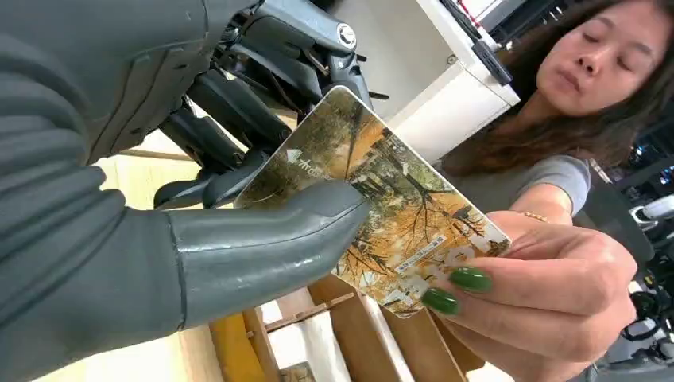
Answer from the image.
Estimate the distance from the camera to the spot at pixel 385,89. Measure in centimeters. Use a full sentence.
The spot at pixel 385,89 is at a depth of 65.7 centimeters.

